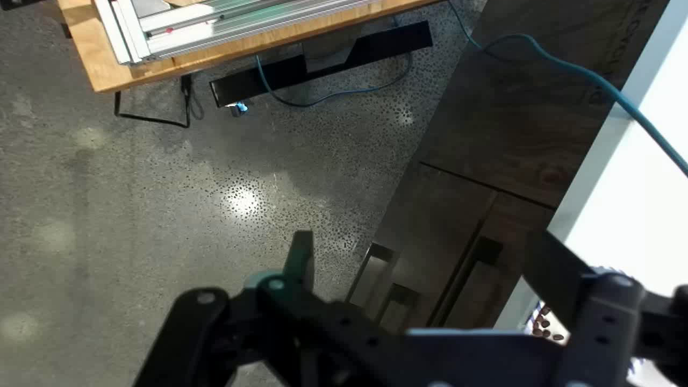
Input: Which is nearest the camera out of the surface at (x=279, y=178) and the dark handle seen at (x=472, y=285)?
Output: The dark handle seen at (x=472, y=285)
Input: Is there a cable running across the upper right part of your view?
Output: Yes, a bluish one.
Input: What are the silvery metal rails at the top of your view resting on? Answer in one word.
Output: Table
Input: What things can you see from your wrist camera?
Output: I can see a speckled grey floor, a wooden tabletop with metal rails on it, a bluish cable, a dark wooden cabinet with handles, a white surface and black gripper parts.
